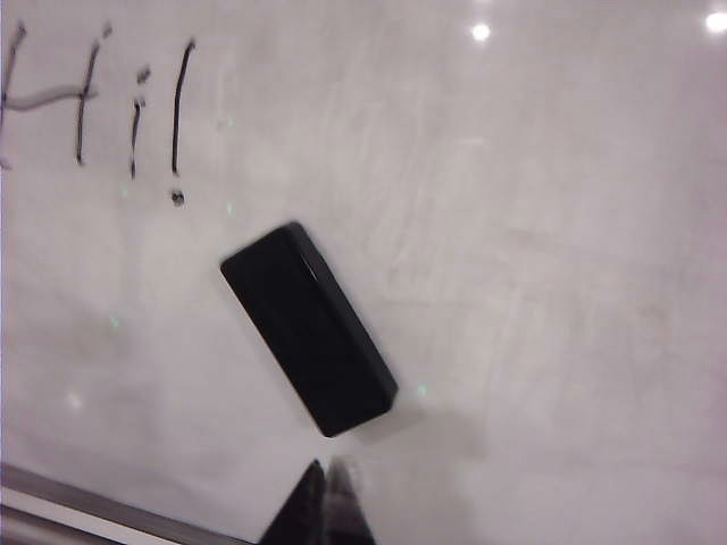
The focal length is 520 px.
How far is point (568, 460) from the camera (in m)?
0.306
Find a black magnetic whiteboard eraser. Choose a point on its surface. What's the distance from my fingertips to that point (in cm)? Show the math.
Where the fingertips would meet: at (321, 471), depth ≈ 9.6 cm
Black magnetic whiteboard eraser: at (309, 328), depth ≈ 29.5 cm
Ahead = object depth - fingertip depth = 29.5 - 9.6 = 19.9 cm
Right of the fingertips ≈ -2.6 cm
Down from the fingertips ≈ -0.4 cm
Straight-line distance = √(ahead² + right² + down²) = √(19.9² + (-2.6)² + (-0.4)²) = 20.1 cm
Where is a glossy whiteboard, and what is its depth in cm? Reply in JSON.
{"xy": [546, 228], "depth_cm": 28.0}
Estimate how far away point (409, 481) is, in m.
0.333
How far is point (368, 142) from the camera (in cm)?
29.1
